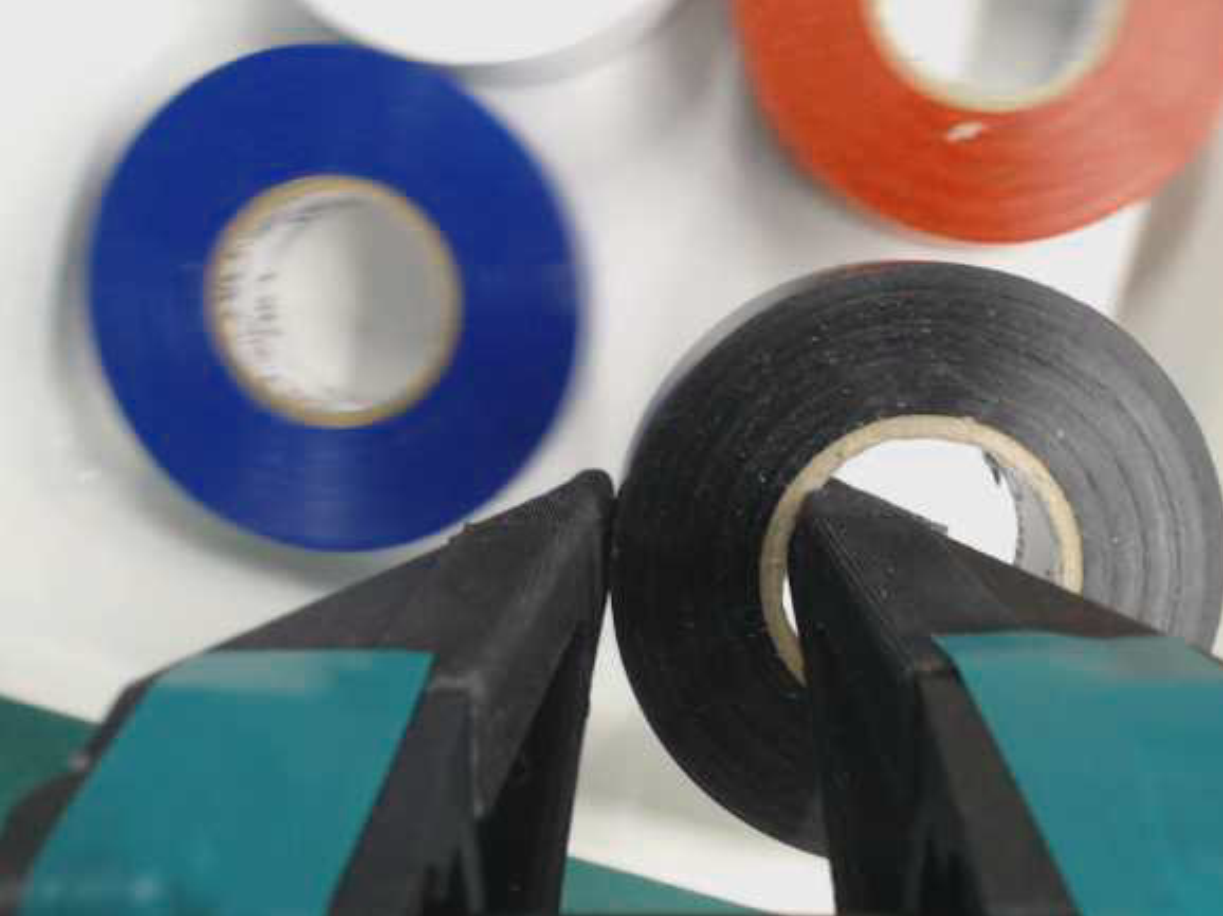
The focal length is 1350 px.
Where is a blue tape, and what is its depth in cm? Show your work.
Position in the image: (280, 117)
Opposite edges: (153, 118), (510, 475)
Apparent size = √((510 - 153)² + (475 - 118)²) = 505 px
Physical size ≈ 7.4 cm
Depth = focal length · physical size / apparent size = 1350 · 7.4 / 505 = 19.8 cm
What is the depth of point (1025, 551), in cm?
14.5
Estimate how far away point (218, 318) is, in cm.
20.1
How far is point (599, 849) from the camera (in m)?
0.197
